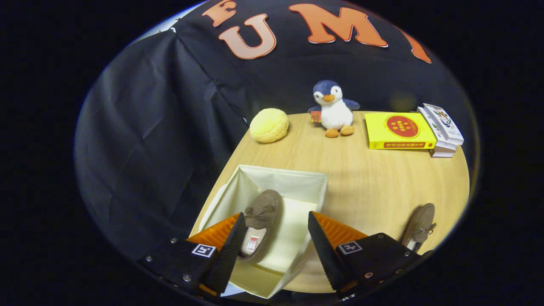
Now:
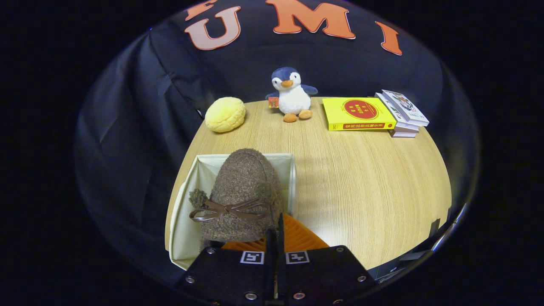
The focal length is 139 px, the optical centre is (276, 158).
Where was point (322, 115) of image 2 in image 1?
[364, 132]
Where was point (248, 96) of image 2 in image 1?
[293, 107]
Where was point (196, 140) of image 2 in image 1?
[240, 147]
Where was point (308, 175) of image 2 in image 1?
[342, 194]
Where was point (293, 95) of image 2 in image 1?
[334, 110]
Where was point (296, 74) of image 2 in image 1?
[337, 88]
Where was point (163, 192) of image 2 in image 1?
[201, 191]
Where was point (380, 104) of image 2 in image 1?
[422, 121]
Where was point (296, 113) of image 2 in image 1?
[338, 128]
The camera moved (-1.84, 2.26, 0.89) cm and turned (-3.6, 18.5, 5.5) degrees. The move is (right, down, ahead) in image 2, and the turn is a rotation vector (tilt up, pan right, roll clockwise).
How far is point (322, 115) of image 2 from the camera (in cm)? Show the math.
In image 1: (364, 132)
Lens distortion: too large to triangulate
Depth by eye ≈ 49.4 cm
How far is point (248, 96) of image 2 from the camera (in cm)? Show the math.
In image 1: (293, 107)
Lens distortion: too large to triangulate
Depth by eye ≈ 71.5 cm
